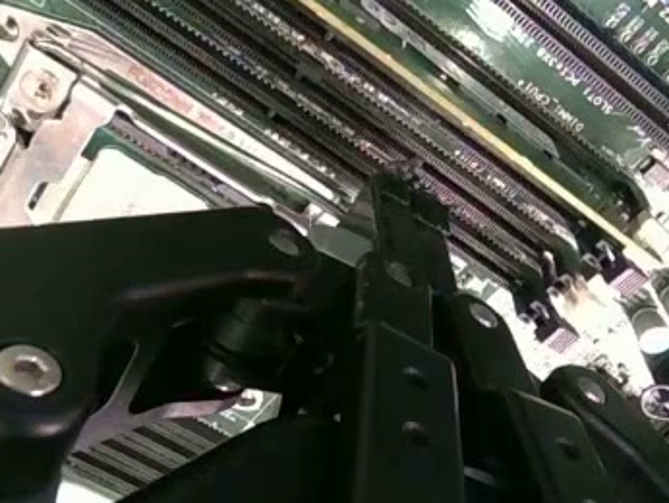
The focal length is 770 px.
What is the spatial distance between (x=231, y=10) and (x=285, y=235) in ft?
0.188

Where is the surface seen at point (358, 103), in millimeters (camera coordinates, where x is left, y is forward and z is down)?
(-5, 160, -31)

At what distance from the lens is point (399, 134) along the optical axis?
0.164 meters

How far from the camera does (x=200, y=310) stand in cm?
10.1

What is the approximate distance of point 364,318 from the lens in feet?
0.349

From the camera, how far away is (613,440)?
0.109 meters

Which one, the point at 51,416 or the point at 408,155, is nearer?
the point at 51,416

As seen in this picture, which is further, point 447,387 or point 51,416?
point 447,387

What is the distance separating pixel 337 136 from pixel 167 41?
0.131ft

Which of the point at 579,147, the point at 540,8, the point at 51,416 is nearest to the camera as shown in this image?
the point at 51,416

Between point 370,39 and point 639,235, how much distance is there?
2.65 inches

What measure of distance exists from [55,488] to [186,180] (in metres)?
0.102

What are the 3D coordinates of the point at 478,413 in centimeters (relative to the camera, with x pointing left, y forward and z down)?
(-2.0, 10.5, 2.2)

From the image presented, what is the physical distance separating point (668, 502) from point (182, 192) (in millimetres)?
113

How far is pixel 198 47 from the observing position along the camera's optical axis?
0.504 feet

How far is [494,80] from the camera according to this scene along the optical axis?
15.8 centimetres

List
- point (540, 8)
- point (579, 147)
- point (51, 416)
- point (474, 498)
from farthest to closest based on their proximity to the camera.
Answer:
1. point (579, 147)
2. point (540, 8)
3. point (474, 498)
4. point (51, 416)

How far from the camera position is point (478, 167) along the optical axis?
168mm

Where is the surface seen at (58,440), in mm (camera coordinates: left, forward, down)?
(26, 71, 18)

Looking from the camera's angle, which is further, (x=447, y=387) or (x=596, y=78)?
(x=596, y=78)

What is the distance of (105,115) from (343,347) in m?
0.084

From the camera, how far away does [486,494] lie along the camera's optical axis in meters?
0.092

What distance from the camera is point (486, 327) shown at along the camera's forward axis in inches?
4.90
